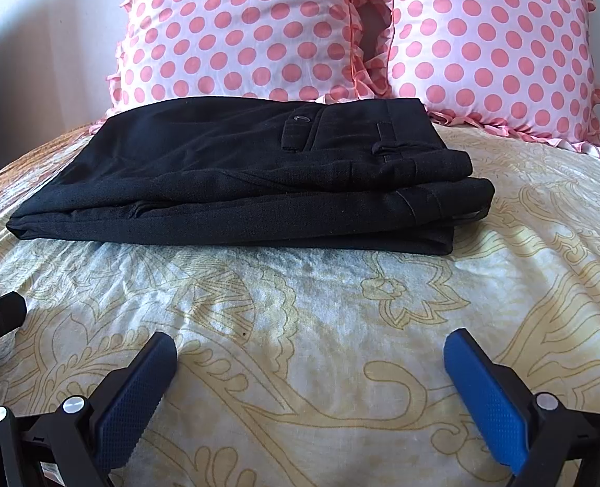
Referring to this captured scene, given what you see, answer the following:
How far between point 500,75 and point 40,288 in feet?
1.79

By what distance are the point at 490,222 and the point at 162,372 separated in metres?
0.19

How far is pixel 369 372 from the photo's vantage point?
0.10 m

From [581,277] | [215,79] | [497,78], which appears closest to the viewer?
[581,277]

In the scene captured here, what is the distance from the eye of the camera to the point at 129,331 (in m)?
0.12

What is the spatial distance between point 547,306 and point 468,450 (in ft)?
0.27

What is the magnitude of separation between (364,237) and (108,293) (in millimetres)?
131

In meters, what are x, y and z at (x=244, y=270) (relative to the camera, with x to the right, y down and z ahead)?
(-0.027, 0.013, 0.152)

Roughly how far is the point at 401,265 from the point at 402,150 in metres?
0.09

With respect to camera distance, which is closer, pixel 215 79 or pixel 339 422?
pixel 339 422

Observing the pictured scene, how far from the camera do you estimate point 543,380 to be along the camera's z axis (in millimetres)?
86

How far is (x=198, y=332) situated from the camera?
121 mm

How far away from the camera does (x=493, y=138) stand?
1.155 ft

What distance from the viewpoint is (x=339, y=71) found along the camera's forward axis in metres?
0.42

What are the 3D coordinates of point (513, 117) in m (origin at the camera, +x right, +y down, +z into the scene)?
(0.312, -0.187, 0.373)

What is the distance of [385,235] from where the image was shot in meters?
0.15

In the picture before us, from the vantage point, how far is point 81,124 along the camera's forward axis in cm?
64.4

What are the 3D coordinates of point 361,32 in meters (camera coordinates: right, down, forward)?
(0.099, -0.353, 0.449)

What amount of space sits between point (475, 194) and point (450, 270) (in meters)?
0.04

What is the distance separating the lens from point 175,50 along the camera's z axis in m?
0.42

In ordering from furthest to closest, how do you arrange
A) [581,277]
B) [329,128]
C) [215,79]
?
[215,79]
[329,128]
[581,277]

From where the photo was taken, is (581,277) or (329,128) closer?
(581,277)

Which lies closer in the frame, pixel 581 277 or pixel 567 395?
pixel 567 395
